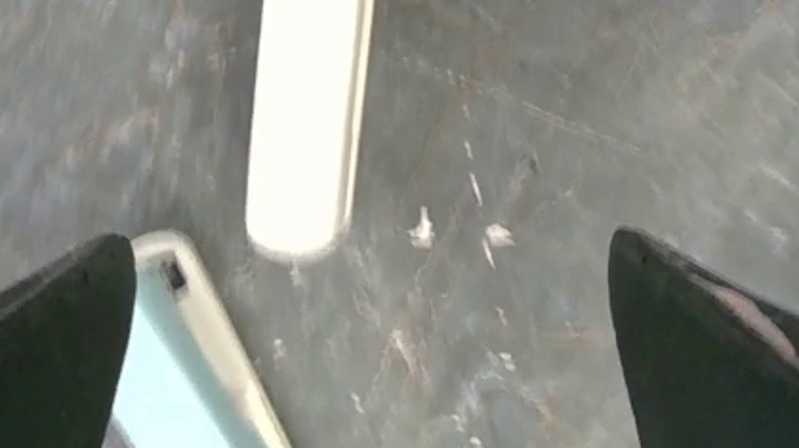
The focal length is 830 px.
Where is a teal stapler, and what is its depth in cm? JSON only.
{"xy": [208, 420], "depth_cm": 24.1}
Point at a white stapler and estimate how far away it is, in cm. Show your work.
Position in the image: (311, 79)
Edges: (256, 76), (364, 87)
Apparent size = √((364 - 256)² + (87 - 76)²) = 109 px
Actual size ≈ 3.2 cm
Depth = focal length × actual size / apparent size = 830 × 3.2 / 109 = 24.4 cm
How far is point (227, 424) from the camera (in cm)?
24.7
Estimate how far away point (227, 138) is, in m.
0.283
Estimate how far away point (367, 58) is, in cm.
27.0
